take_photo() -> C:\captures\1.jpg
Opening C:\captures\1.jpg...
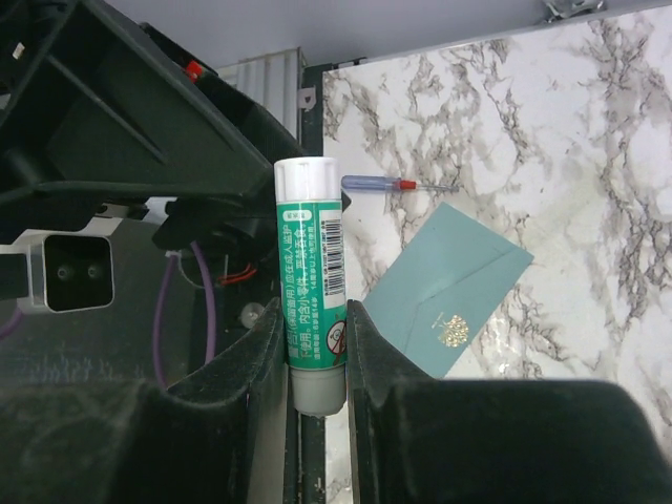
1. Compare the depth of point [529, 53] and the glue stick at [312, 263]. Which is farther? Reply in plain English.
point [529, 53]
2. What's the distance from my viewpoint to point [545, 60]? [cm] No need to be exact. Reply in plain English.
It's roughly 49 centimeters from the lens.
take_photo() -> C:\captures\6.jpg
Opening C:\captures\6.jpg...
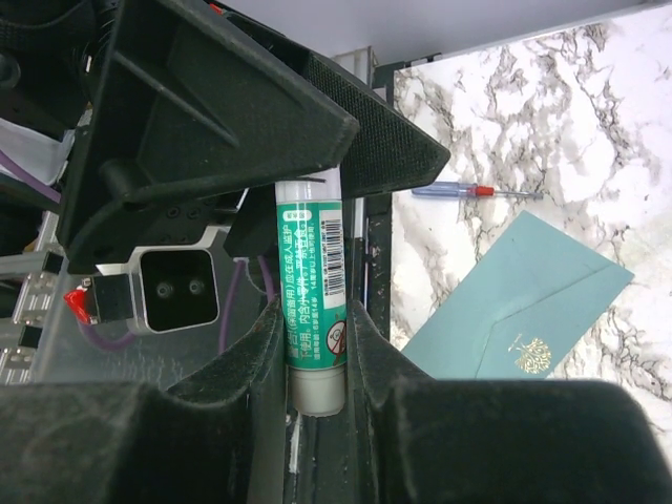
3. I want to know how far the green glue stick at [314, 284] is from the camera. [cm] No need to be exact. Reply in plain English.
About 11 centimeters.
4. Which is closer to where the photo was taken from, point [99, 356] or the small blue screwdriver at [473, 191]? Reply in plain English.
The closer one is the small blue screwdriver at [473, 191].
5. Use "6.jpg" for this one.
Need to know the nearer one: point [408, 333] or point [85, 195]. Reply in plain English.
It looks like point [85, 195] is nearer.
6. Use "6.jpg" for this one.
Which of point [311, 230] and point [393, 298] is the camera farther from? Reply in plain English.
Point [393, 298] is further away.
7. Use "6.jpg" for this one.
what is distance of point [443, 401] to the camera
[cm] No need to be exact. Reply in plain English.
It's roughly 3 centimeters from the lens.
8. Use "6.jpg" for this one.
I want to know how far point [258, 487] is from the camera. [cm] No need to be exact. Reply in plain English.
Depth: 7 centimeters.
